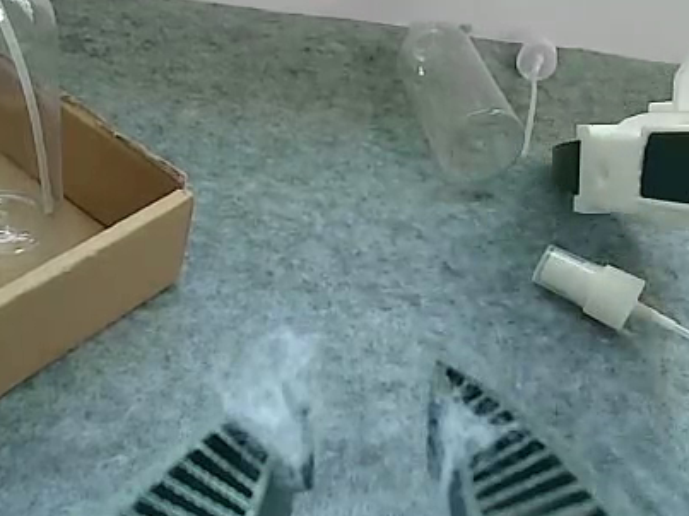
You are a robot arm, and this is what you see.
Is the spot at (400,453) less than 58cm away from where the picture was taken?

Yep

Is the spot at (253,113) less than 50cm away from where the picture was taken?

Yep

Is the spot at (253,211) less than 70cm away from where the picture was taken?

Yep

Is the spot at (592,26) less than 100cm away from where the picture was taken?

Yep

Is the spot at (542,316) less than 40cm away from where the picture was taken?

Yep

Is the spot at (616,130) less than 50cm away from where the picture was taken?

Yep

